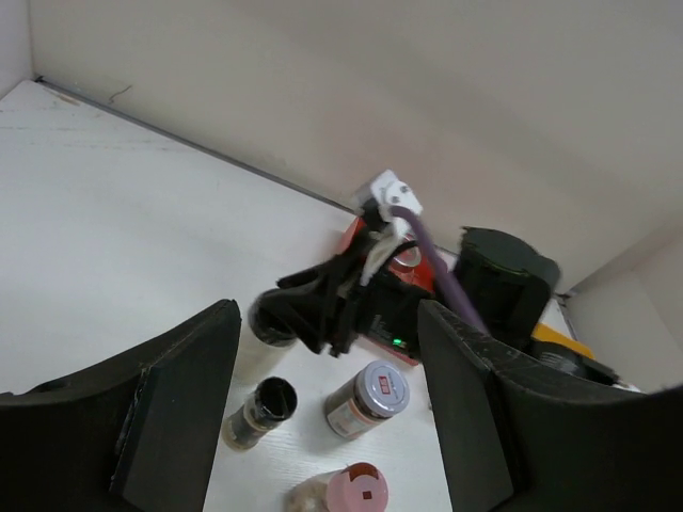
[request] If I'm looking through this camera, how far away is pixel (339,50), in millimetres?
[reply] 592
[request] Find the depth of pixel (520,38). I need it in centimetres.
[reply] 58.3
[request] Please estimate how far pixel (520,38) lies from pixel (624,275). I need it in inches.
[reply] 25.5
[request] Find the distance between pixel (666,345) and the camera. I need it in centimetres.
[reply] 82.5
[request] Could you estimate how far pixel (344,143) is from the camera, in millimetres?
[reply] 705
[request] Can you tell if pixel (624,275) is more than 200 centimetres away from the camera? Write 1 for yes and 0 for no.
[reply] 0
